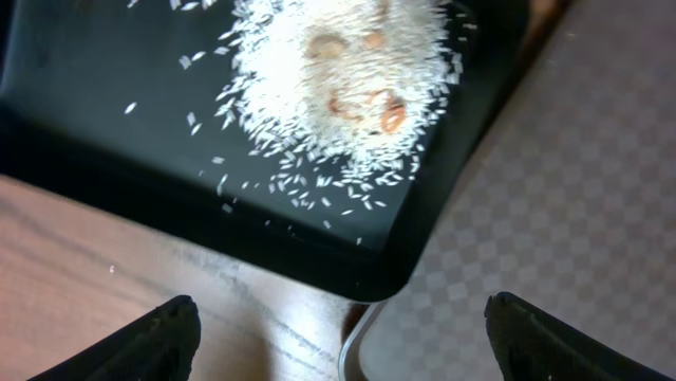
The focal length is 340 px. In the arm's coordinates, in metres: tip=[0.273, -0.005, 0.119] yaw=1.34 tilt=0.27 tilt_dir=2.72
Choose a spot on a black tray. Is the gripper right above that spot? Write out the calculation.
Black tray: at (90, 52)
Where the gripper would land: (328, 206)
Error right in the picture ≈ -0.137 m
Error up in the picture ≈ 0.090 m
Picture right, in the arm's axes = (cos(yaw), sin(yaw)) = (cos(1.34), sin(1.34)) = (0.229, 0.973)
Picture up, in the arm's axes = (-sin(yaw), cos(yaw)) = (-0.973, 0.229)
Move = error right * picture right + error up * picture up = -0.137 * (0.229, 0.973) + 0.090 * (-0.973, 0.229) = (-0.119, -0.113) m
New position = tip + move = (0.273, -0.005) + (-0.119, -0.113) = (0.154, -0.118) m
Length of the move = sqrt((-0.119)^2 + (-0.113)^2) = 0.164 m
Lined up (within 0.02 m)? 0.164 >= 0.02, so no
